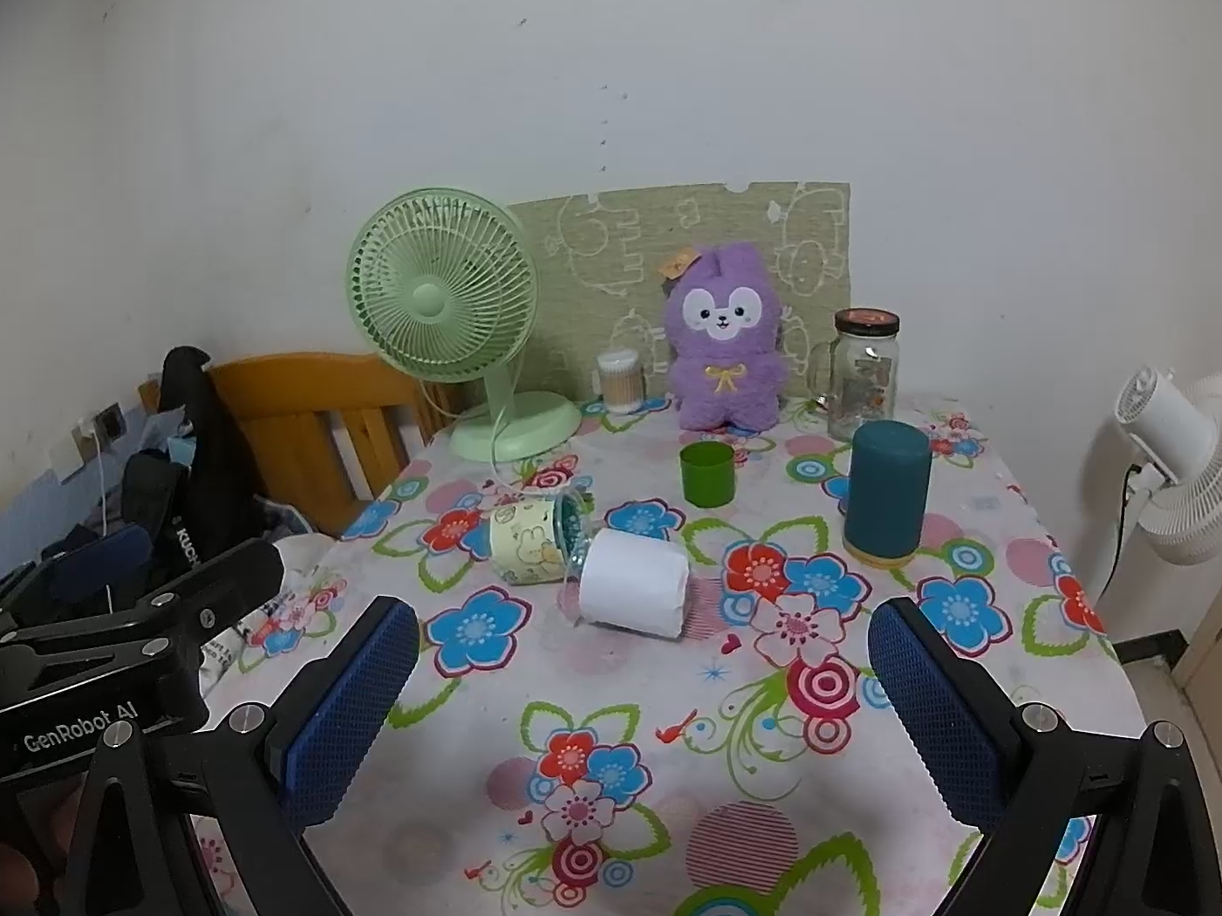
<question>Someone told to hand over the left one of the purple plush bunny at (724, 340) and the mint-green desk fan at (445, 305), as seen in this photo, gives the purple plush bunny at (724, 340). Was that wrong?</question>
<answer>yes</answer>
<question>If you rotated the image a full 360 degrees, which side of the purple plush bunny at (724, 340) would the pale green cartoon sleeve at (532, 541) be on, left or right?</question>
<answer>left</answer>
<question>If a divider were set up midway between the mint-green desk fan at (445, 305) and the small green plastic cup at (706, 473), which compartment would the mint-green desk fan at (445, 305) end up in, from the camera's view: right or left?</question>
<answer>left</answer>
